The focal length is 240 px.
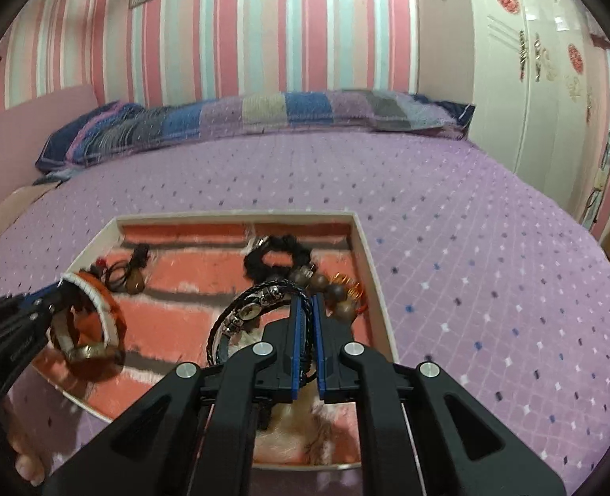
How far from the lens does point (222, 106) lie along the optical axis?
0.783m

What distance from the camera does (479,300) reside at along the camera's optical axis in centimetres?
19.7

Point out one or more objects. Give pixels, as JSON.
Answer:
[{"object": "black braided bracelet", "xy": [260, 301]}]

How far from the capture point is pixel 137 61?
98.4cm

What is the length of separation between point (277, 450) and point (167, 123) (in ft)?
3.414

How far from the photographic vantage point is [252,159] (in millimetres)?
556

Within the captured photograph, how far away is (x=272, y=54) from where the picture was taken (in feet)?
3.613

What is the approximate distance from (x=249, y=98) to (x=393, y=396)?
100.5 cm

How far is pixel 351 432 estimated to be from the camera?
0.121m

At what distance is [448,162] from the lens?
55.9 centimetres

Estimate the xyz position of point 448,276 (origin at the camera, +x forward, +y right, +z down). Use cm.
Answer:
(22.8, 15.2, 3.1)

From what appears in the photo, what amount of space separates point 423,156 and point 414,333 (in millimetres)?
568

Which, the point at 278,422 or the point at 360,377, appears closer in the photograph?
the point at 360,377

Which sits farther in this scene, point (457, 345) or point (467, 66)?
point (467, 66)

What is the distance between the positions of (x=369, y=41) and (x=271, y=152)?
3.926 ft

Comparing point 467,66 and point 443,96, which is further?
point 443,96

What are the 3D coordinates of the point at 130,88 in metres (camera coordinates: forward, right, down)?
(1.093, -1.209, -1.092)

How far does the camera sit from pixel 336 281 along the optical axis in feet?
0.749
